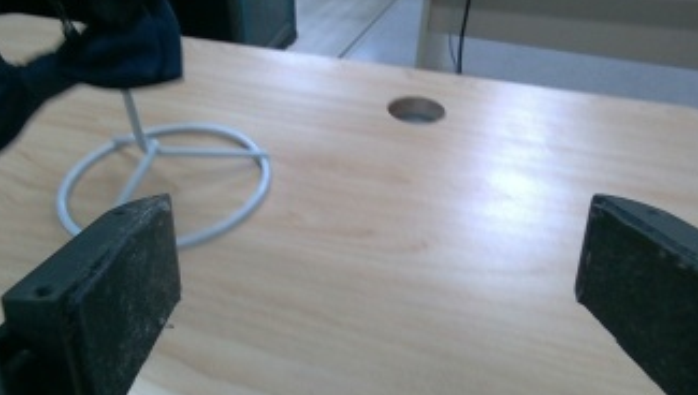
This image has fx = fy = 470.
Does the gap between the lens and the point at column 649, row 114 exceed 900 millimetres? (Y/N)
N
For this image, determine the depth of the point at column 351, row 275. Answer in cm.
25.5 centimetres
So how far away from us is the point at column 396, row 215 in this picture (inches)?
11.5 inches
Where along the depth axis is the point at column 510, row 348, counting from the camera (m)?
0.223 metres
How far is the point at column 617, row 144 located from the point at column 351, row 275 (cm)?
24.9 centimetres
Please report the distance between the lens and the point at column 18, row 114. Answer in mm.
210 millimetres
